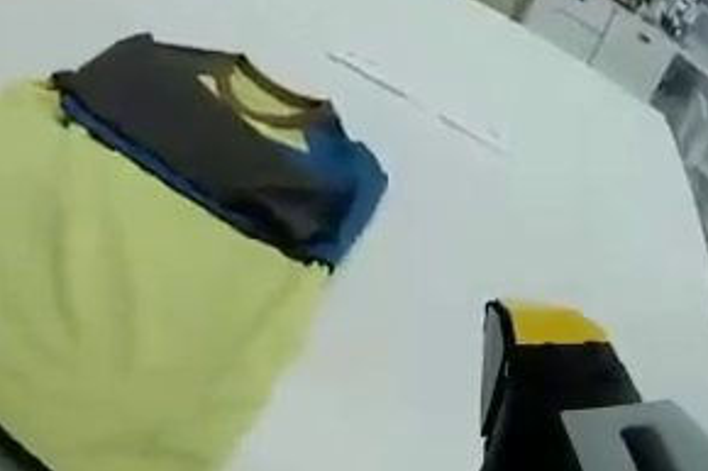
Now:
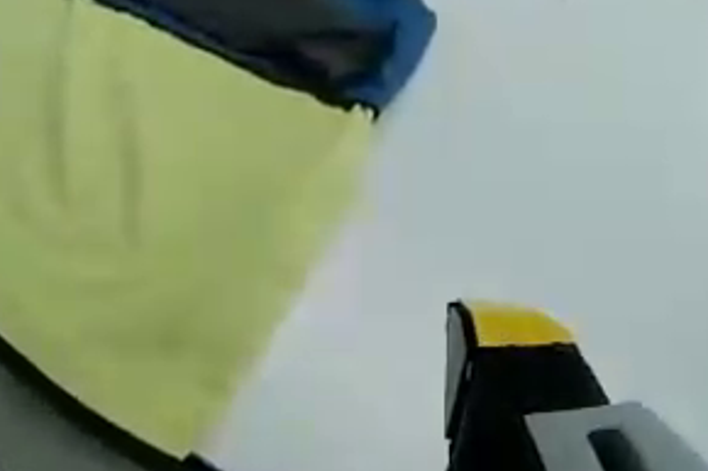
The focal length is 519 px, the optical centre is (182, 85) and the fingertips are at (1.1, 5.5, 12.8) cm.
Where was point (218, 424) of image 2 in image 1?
out of view
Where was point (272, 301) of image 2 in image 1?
[237, 423]
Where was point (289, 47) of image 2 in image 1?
[259, 202]
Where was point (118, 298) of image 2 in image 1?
[111, 413]
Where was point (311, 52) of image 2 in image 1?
[278, 209]
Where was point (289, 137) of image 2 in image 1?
[256, 287]
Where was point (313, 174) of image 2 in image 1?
[275, 322]
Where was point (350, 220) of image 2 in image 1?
[305, 362]
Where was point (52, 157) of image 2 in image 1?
[52, 287]
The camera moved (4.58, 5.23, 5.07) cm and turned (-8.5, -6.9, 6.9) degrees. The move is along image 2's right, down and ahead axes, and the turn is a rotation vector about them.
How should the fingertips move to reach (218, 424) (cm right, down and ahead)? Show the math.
Same point in image 1: out of view, so can't triangulate
Depth ~ 19.8 cm
Right of the camera ~ 1.6 cm
Down from the camera ~ 15.3 cm
From the fingertips = (right, down, depth) - fingertips = (1.6, 15.3, 19.8) - (1.1, 5.5, 12.8) = (0.5, 9.8, 7.0) cm
Between the fingers? no
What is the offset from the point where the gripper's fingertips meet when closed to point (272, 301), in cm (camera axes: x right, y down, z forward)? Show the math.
Same point in image 1: (237, 423)
Lens distortion: too large to triangulate
Depth ~ 24.3 cm
Right of the camera ~ 4.5 cm
Down from the camera ~ 10.9 cm
From the fingertips = (right, down, depth) - fingertips = (4.5, 10.9, 24.3) - (1.1, 5.5, 12.8) = (3.4, 5.4, 11.5) cm
Between the fingers? no
